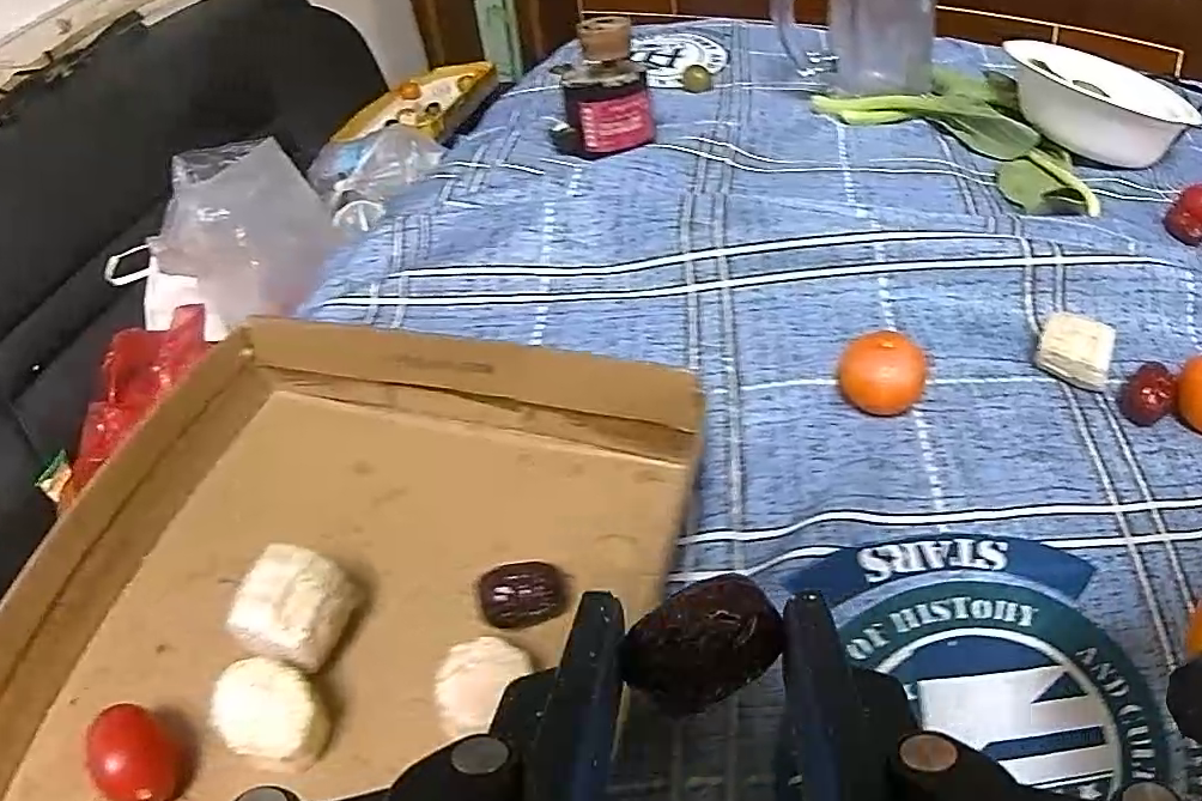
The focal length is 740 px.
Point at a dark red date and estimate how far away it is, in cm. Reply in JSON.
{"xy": [703, 639], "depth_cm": 11.3}
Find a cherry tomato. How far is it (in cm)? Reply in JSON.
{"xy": [132, 756], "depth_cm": 13.8}
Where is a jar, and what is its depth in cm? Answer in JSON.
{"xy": [606, 91], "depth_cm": 42.4}
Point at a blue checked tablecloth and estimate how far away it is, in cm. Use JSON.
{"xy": [826, 260], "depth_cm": 32.9}
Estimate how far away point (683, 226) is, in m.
0.34
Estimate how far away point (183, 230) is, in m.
0.57
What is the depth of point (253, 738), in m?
0.15
